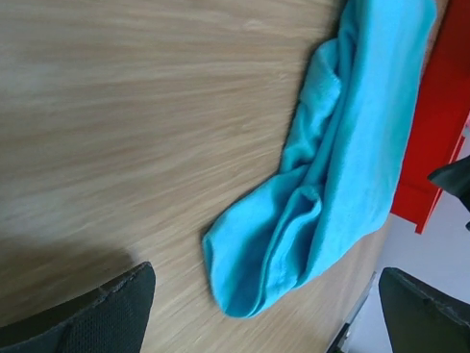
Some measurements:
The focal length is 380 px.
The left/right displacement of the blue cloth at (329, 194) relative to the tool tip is 3.6 cm to the right.
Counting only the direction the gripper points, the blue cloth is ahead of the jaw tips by 8.0 cm.
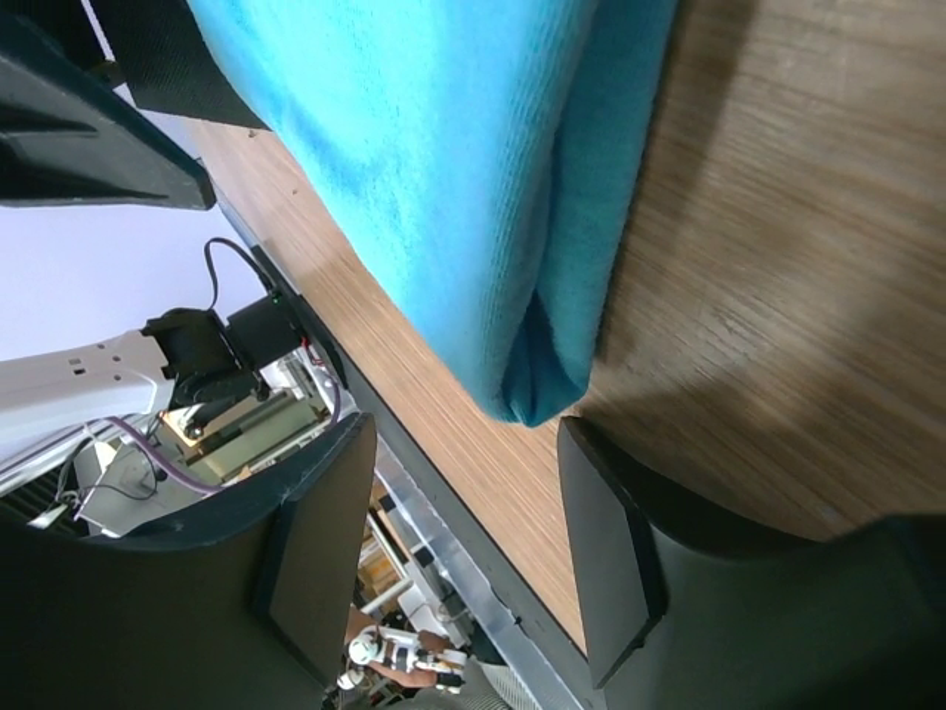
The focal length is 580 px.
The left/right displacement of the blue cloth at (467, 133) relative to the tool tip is 0.2 cm to the right.
